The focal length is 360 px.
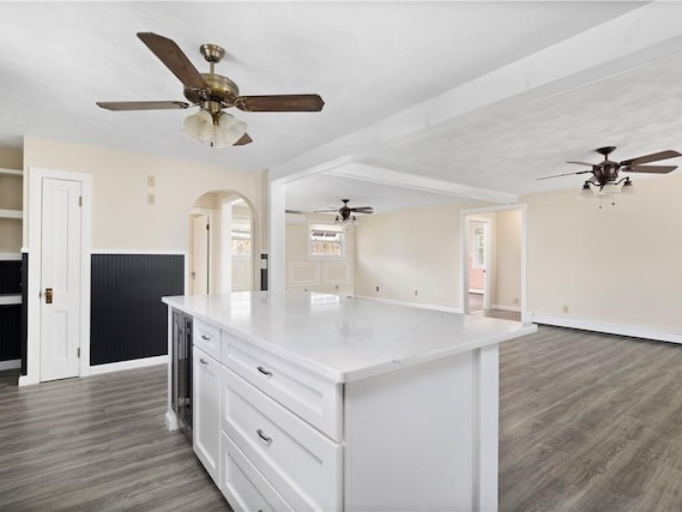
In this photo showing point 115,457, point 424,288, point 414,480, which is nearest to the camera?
point 414,480

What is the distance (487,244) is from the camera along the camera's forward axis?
27.1 ft

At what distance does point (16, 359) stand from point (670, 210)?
27.3 feet

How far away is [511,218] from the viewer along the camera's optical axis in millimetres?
8120

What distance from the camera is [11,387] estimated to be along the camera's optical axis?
10.7 feet

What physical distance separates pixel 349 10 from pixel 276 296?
1.81m

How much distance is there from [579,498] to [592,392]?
166 centimetres

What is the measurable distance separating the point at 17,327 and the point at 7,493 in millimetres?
2808

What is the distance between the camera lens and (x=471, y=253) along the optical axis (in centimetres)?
998

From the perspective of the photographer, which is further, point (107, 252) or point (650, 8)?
point (107, 252)

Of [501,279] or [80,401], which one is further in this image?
[501,279]

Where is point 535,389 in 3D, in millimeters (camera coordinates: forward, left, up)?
(3175, -1736, -1188)

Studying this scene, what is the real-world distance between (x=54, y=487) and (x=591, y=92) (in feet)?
13.4

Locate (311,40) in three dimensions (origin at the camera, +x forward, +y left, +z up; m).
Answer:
(1.91, 0.16, 1.16)

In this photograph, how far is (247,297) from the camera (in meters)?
2.54

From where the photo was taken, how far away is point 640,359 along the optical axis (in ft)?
13.6

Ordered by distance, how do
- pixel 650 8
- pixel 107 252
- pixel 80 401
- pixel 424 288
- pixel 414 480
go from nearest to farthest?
1. pixel 414 480
2. pixel 650 8
3. pixel 80 401
4. pixel 107 252
5. pixel 424 288

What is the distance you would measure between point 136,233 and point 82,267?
608 mm

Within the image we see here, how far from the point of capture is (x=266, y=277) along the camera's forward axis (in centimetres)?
452

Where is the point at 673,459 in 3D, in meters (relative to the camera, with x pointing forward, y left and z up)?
(2.11, -1.97, -1.21)

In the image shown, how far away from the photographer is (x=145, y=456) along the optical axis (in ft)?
7.08

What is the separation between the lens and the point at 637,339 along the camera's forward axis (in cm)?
509

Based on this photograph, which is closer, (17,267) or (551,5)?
(551,5)
